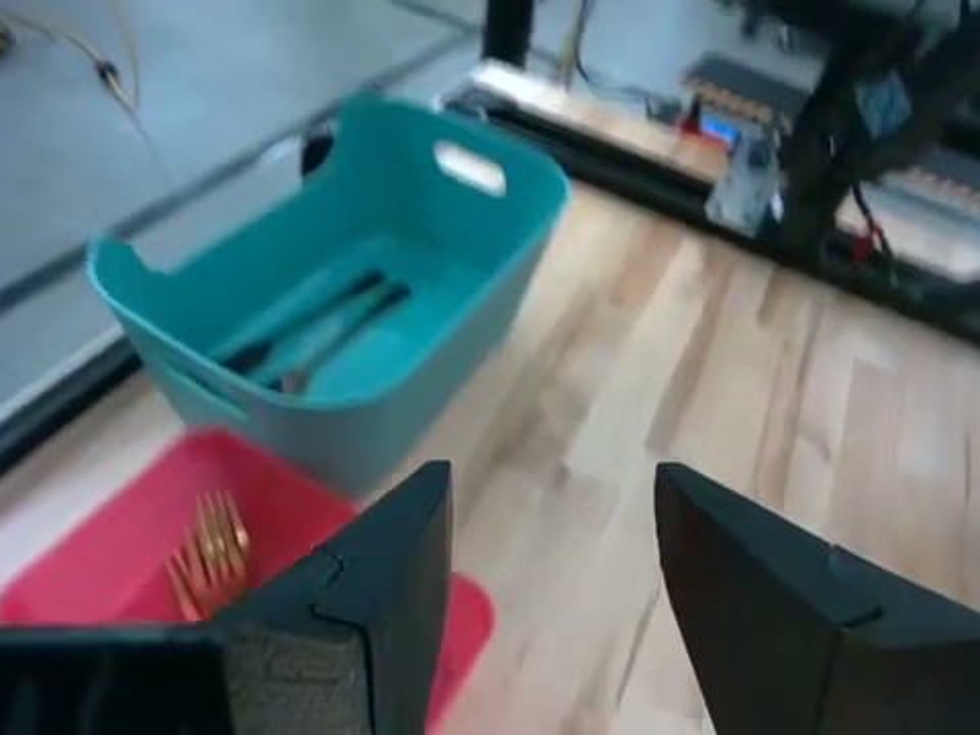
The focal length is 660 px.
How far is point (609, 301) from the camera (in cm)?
55.8
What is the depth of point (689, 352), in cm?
53.2
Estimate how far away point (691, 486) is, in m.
0.09
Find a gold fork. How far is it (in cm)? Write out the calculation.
Location: (211, 560)
Endpoints: (172, 557), (248, 557)
Apparent size = 248 - 172 = 76 px
True size ~ 4.2 cm
Distance from the camera = focal length * true size / apparent size = 660 * 4.2 / 76 = 36.5 cm
